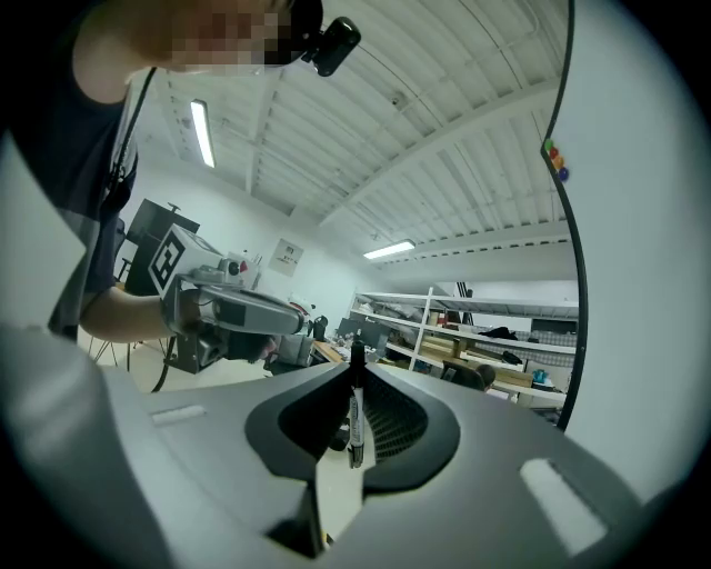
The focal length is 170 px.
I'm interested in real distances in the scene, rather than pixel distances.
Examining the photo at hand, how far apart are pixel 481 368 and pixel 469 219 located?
1825 millimetres

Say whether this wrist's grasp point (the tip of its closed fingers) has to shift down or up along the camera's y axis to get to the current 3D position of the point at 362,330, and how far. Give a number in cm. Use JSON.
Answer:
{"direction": "down", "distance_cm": 74.2}

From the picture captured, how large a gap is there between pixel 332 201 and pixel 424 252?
1.805 meters

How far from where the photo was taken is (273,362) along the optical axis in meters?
1.550

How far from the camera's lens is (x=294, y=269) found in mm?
2909

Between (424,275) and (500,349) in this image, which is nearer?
(500,349)

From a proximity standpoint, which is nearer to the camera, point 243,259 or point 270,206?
point 243,259

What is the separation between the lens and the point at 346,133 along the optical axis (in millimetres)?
1382

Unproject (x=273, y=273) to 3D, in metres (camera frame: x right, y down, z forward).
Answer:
(-1.448, -0.127, 2.699)

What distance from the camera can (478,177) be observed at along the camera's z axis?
1.323m

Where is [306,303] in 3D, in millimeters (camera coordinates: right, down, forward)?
(-641, 280, 2003)

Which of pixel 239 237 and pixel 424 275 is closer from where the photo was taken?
pixel 239 237

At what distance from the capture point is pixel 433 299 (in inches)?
86.58

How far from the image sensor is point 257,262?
8.319 ft

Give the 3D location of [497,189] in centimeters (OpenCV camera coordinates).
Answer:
(147.3, -97.3, 133.3)

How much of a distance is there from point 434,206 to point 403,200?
0.417 m

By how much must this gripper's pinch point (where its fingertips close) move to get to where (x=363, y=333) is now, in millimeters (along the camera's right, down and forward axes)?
(99, 776, 2453)

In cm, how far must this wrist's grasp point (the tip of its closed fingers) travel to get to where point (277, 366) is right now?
185.5

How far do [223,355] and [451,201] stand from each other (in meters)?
2.340

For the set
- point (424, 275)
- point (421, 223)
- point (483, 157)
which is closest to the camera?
point (483, 157)

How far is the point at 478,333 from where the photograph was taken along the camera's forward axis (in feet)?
5.222

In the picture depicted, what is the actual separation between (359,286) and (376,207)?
71.54 inches

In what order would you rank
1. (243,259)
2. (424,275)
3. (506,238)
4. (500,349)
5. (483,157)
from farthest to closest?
1. (424,275)
2. (243,259)
3. (506,238)
4. (500,349)
5. (483,157)

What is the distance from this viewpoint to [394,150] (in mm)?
1433

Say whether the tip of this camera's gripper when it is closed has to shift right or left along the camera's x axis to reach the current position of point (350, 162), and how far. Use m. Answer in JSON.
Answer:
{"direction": "left", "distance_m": 0.082}

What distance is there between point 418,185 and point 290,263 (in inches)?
92.97

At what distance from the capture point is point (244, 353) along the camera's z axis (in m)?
0.175
